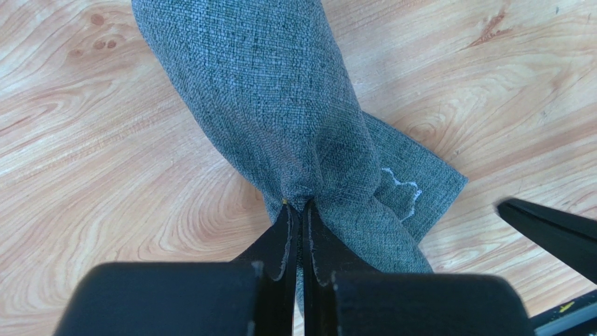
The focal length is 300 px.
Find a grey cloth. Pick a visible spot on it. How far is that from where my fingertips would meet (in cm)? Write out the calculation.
Where the fingertips would meet: at (301, 209), depth ~ 14.9 cm
Grey cloth: at (247, 52), depth ~ 10.5 cm
Ahead = object depth - fingertip depth = 10.5 - 14.9 = -4.4 cm
Right of the fingertips ~ -1.8 cm
Down from the fingertips ~ -6.0 cm
Distance = sqrt(ahead**2 + right**2 + down**2) = sqrt((-4.4)**2 + (-1.8)**2 + (-6.0)**2) = 7.7 cm
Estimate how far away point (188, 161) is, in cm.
16.0
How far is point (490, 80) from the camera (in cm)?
16.7
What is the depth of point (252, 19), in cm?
10.4
